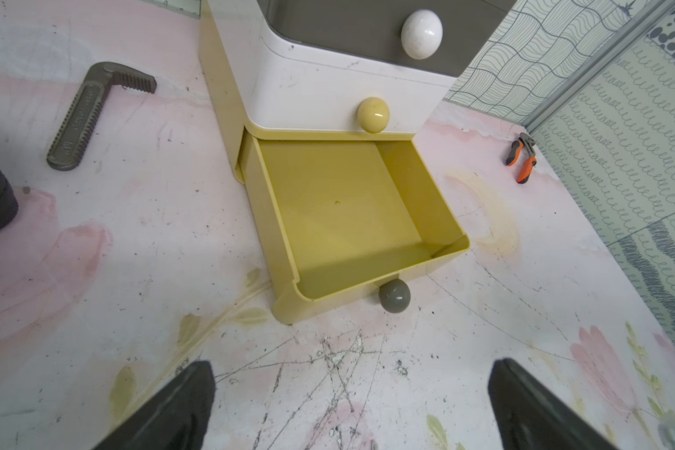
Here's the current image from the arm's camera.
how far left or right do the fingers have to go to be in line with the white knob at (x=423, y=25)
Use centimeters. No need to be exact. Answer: 5 cm to the right
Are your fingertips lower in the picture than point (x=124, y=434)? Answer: no
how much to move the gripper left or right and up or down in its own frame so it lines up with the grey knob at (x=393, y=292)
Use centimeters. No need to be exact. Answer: 4 cm to the right, 9 cm down
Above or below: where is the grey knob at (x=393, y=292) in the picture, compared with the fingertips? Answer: above
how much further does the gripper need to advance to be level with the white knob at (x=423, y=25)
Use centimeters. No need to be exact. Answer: 17 cm
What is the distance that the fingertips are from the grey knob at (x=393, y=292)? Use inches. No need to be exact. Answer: 7 in
